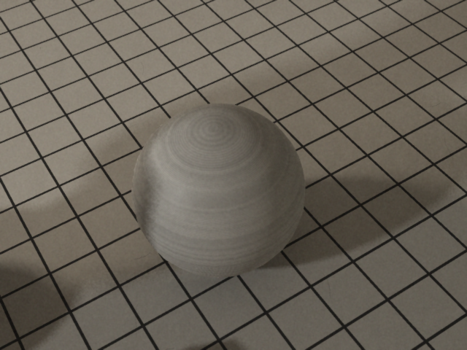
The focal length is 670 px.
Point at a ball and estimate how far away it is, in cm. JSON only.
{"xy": [218, 190], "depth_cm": 22.6}
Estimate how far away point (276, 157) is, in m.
0.236
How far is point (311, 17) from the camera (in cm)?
38.6
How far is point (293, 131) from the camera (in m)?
0.326
